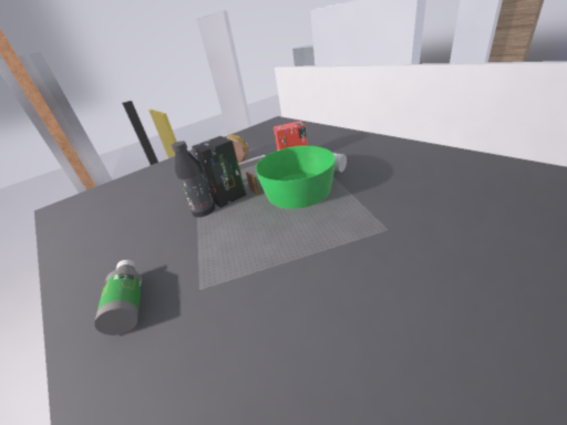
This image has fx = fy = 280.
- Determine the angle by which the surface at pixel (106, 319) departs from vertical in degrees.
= 1
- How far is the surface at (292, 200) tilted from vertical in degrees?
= 13
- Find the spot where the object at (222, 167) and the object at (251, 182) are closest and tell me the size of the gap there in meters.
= 0.018
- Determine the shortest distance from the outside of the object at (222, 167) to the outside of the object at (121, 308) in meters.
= 0.225
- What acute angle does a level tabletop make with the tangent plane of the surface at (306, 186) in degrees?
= 81
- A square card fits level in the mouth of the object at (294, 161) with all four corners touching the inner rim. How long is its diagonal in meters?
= 0.179
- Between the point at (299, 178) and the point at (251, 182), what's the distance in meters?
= 0.123
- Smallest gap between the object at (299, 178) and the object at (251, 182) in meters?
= 0.009
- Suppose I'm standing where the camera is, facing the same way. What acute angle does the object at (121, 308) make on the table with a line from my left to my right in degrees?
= 70
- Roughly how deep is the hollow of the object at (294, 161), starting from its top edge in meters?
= 0.069
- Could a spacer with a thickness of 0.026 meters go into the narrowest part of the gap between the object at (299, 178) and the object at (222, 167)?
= yes
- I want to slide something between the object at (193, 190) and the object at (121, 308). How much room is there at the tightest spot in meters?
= 0.178
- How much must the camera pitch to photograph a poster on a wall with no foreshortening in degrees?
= 34
